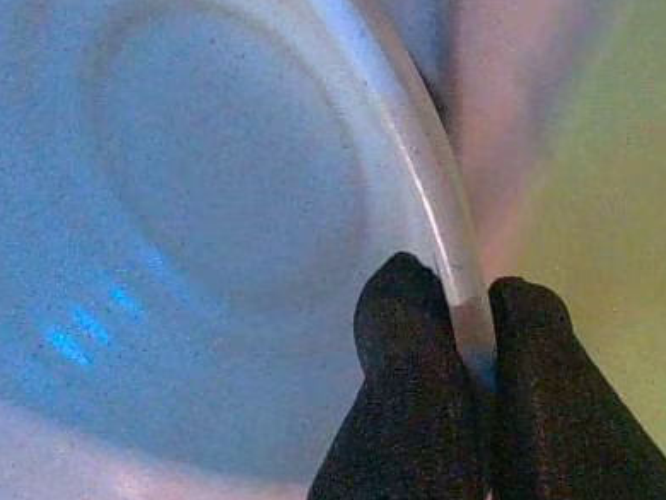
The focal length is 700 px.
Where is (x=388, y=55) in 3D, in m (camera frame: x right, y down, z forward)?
(0.006, -0.020, 0.072)

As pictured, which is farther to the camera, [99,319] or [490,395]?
[99,319]

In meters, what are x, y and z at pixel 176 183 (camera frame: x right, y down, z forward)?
(-0.033, -0.014, 0.156)

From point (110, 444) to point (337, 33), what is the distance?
143mm

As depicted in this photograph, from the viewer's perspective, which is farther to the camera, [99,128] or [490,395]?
[99,128]

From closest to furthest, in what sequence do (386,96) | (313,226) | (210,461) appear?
(386,96), (313,226), (210,461)

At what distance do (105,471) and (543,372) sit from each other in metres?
0.141

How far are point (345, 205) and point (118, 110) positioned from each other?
5.7cm

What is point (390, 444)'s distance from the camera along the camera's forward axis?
0.211ft

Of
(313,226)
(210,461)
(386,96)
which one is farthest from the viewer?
(210,461)

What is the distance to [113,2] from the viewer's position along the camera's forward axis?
5.22 inches

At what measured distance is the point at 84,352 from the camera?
0.184m

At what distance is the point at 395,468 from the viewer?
62 millimetres

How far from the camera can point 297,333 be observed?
15.4 cm

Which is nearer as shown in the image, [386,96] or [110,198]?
[386,96]

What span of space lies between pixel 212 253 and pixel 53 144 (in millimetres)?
43

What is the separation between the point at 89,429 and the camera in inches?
7.18

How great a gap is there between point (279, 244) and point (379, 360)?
0.247 ft

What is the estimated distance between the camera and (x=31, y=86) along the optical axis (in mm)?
156

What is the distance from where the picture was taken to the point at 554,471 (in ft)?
0.203

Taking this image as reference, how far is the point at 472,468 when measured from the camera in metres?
0.063

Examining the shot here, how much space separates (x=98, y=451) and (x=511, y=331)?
0.449ft

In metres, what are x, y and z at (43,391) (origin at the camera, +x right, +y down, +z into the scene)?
(-0.073, 0.036, 0.184)
